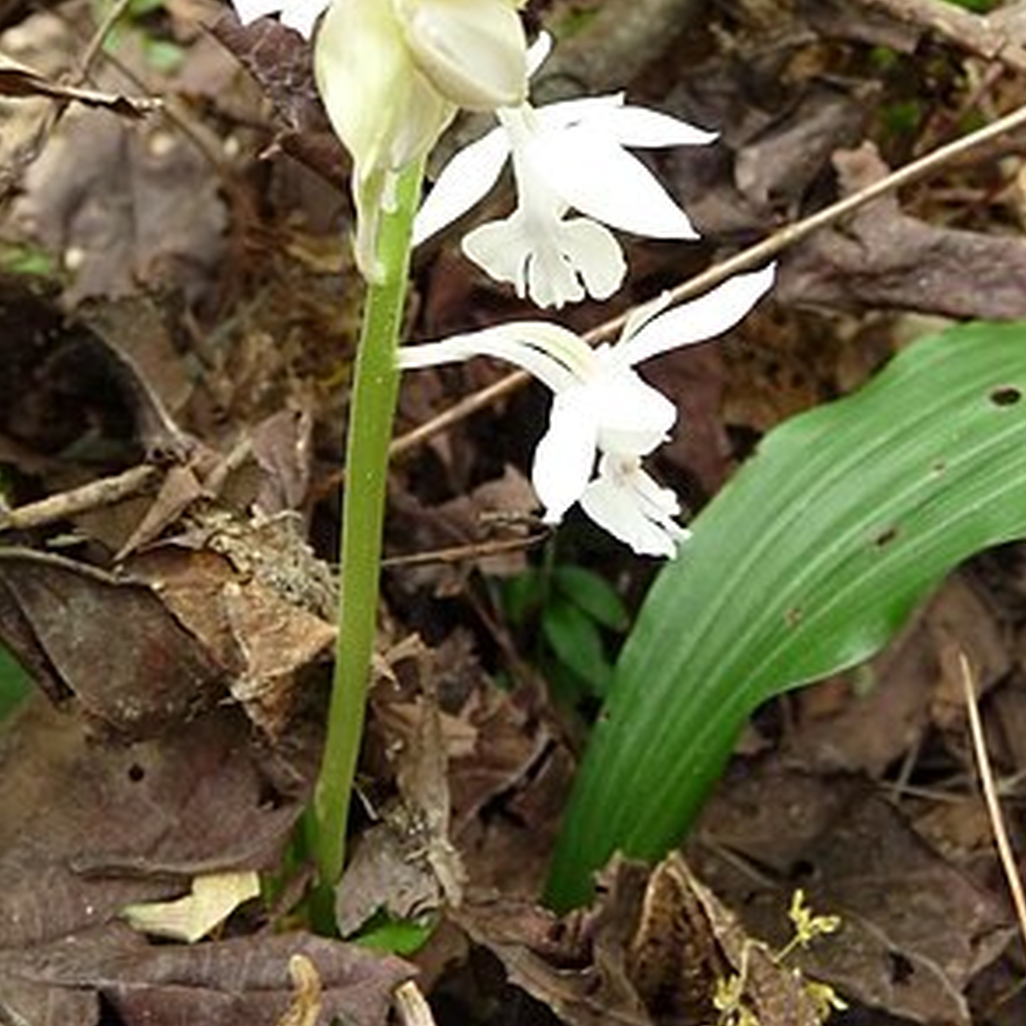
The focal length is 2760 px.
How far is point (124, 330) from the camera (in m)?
0.76
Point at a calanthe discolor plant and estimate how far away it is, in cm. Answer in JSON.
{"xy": [390, 113], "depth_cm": 49.2}
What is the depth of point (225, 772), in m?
0.63
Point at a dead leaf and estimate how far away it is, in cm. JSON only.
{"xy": [926, 264], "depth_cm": 76.8}
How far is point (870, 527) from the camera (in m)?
0.67
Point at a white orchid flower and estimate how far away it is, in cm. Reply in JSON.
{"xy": [607, 407], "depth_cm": 54.2}
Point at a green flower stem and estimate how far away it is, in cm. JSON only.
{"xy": [365, 523], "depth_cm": 56.5}
